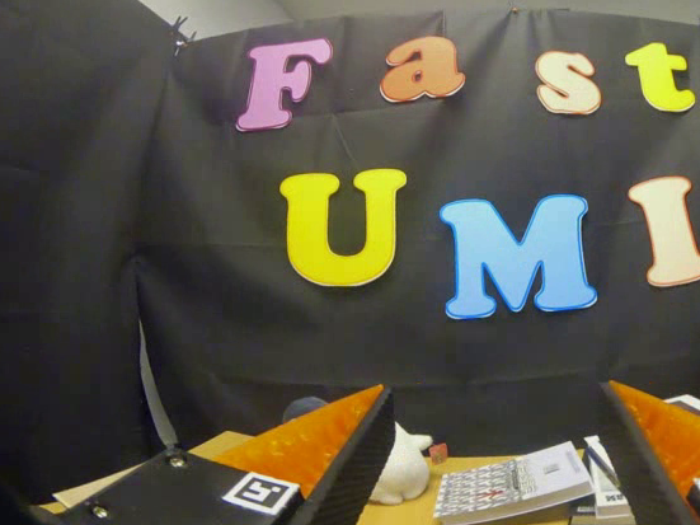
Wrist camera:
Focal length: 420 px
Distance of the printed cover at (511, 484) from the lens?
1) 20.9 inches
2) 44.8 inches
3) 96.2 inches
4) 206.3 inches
1) 20.9 inches
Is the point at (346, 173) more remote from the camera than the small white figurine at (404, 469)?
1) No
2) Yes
2) Yes
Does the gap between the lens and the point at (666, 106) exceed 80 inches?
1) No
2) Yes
1) No
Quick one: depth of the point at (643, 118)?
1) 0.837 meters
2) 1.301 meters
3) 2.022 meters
1) 0.837 meters
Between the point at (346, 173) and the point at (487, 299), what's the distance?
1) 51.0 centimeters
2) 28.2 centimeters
1) 51.0 centimeters
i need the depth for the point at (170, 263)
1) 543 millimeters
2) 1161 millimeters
2) 1161 millimeters
